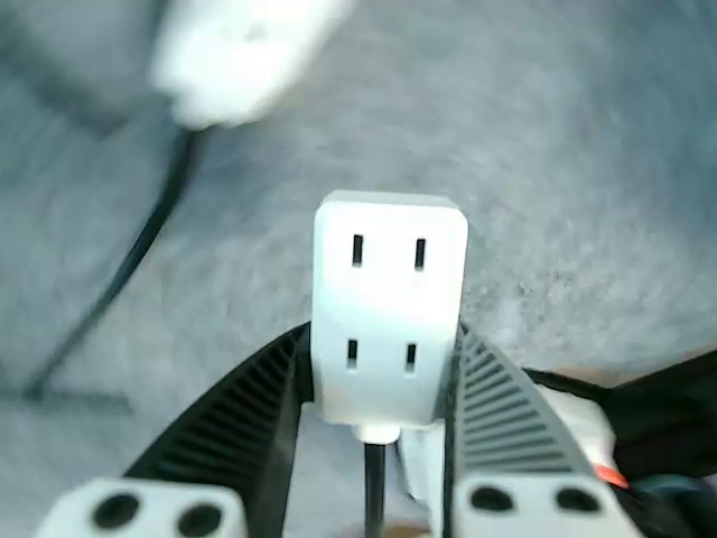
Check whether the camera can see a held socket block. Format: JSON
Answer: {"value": true}
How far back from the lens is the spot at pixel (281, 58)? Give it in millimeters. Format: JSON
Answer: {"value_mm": 163}
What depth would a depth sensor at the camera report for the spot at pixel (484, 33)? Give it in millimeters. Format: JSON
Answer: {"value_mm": 166}
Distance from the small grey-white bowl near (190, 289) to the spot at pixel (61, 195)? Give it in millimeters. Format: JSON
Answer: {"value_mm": null}
